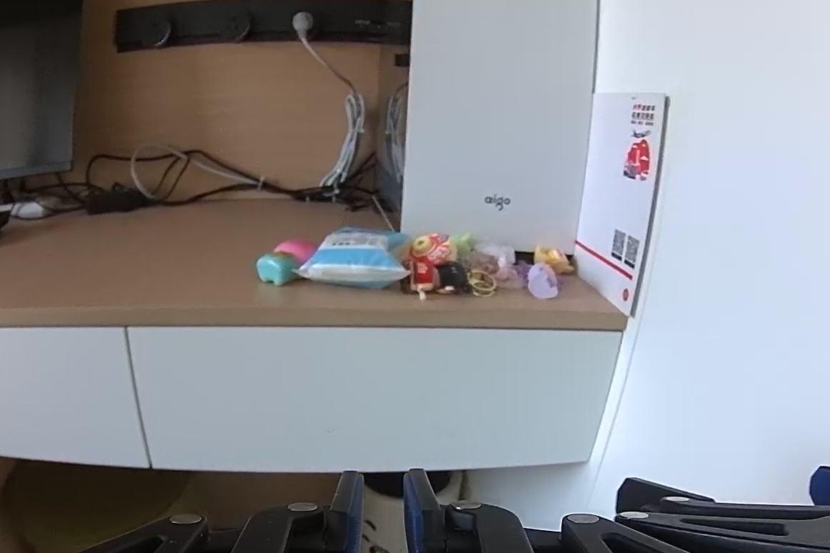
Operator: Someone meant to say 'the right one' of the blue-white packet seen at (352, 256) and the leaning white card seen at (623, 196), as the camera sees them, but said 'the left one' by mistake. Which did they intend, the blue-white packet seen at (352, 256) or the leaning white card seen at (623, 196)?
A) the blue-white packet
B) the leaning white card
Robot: B) the leaning white card
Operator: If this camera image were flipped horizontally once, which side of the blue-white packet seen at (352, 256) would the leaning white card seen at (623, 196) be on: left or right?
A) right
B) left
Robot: B) left
